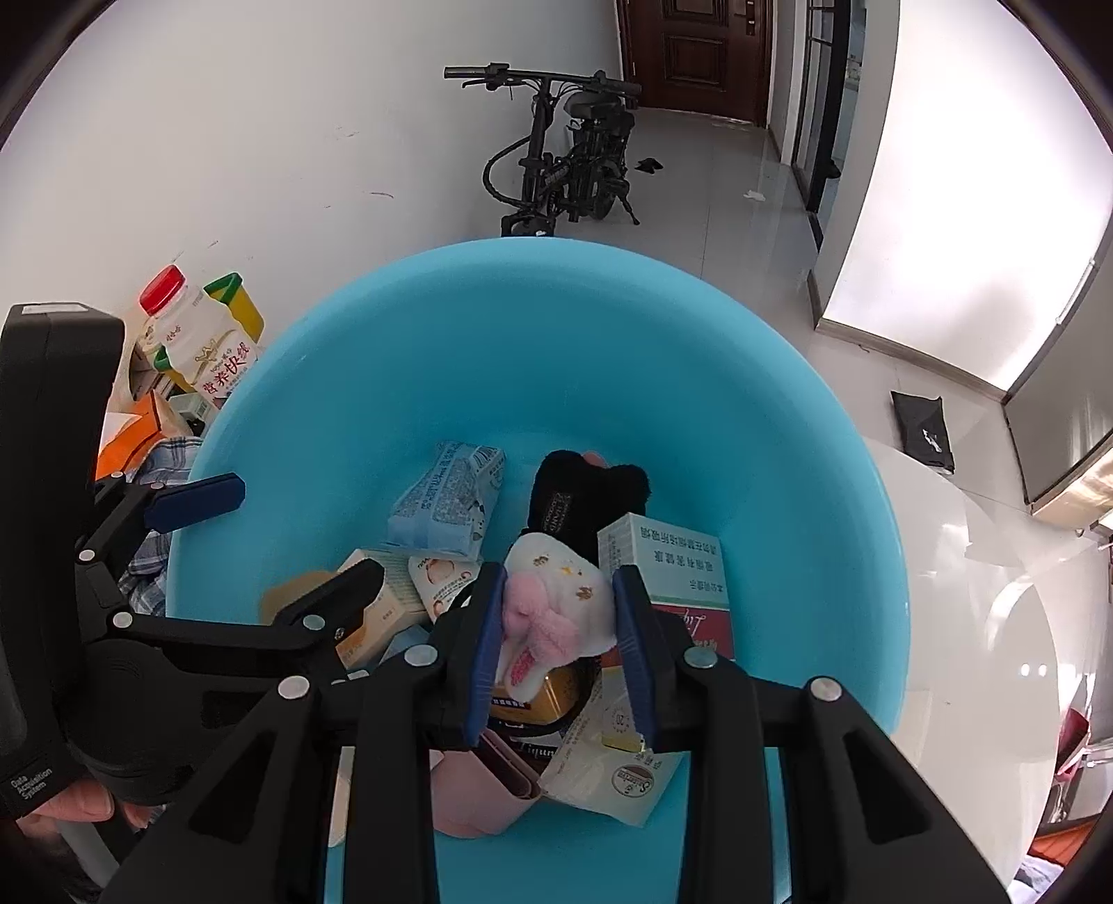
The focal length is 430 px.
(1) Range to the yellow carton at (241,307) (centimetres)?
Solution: 38.0 centimetres.
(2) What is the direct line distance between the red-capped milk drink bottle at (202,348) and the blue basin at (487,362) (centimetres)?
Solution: 23.7 centimetres.
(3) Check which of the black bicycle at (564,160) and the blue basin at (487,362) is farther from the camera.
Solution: The black bicycle.
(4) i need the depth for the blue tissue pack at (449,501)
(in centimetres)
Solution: 19.1 centimetres.
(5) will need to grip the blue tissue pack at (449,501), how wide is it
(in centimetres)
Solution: 4.1 centimetres.
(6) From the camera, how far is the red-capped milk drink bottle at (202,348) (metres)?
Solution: 0.228 metres.
